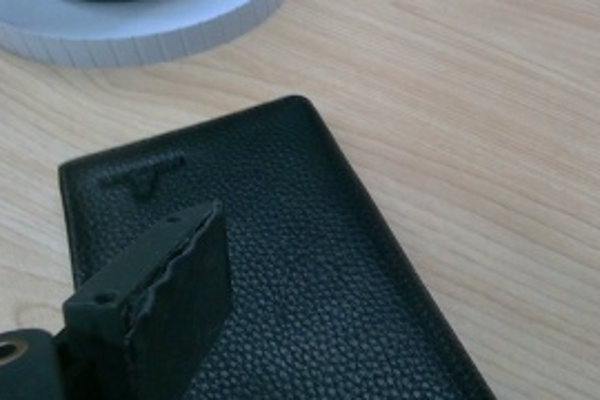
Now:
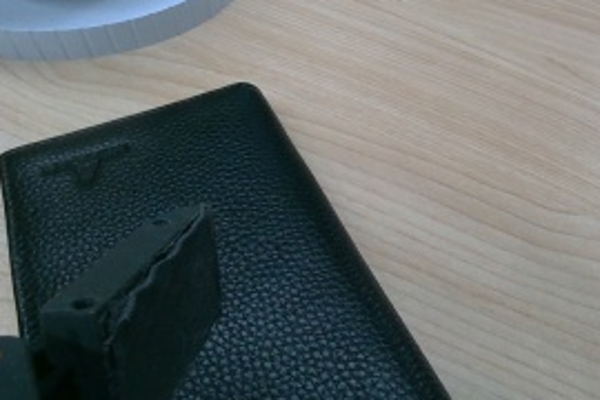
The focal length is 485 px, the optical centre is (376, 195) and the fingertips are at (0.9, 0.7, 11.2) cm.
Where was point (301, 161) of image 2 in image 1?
[354, 176]
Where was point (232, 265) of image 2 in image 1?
[292, 285]
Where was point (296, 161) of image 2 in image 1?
[350, 176]
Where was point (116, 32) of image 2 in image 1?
[166, 40]
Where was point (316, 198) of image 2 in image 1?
[372, 216]
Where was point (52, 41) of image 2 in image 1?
[104, 48]
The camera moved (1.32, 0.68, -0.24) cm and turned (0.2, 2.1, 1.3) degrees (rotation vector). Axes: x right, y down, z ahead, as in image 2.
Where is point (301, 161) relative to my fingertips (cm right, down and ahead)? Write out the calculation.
In image 1: (354, 176)
Lens distortion: small
Without the rotation = (354, 176) rotated by (-0.2, -2.1, -1.3) degrees = (336, 178)
Parallax in x = 336 - 301 = 35 px
Pixels from centre = 336 - 376 = -40 px
Depth = (focal length * move right - pixels from centre * move ahead) / parallax = (485 * 1.32 - (-40) * (-0.24)) / 35 = (640.2 - 9.6) / 35 = 630.6 / 35 = 18.0 cm
Right of the camera = (x - centre x) * depth / focal length = (301 - 376) * 18.0 / 485 = -2.8 cm
Down from the camera = (y - centre y) * depth / focal length = (161 - 195) * 18.0 / 485 = -1.3 cm
From the fingertips = (right, down, depth) - fingertips = (-2.8, -1.3, 18.0) - (0.9, 0.7, 11.2) = (-3.7, -2.0, 6.8) cm
Between the fingers? no
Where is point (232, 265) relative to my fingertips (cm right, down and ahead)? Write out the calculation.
In image 1: (292, 285)
Lens distortion: small
Without the rotation = (292, 285) rotated by (-0.2, -2.1, -1.3) degrees = (276, 289)
Parallax in x = 276 - 232 = 44 px
Pixels from centre = 276 - 376 = -100 px
Depth = (focal length * move right - pixels from centre * move ahead) / parallax = (485 * 1.32 - (-100) * (-0.24)) / 44 = (640.2 - 24) / 44 = 616.2 / 44 = 14.0 cm
Right of the camera = (x - centre x) * depth / focal length = (232 - 376) * 14.0 / 485 = -4.2 cm
Down from the camera = (y - centre y) * depth / focal length = (265 - 195) * 14.0 / 485 = 2.0 cm
From the fingertips = (right, down, depth) - fingertips = (-4.2, 2.0, 14.0) - (0.9, 0.7, 11.2) = (-5.1, 1.3, 2.8) cm
Between the fingers? no
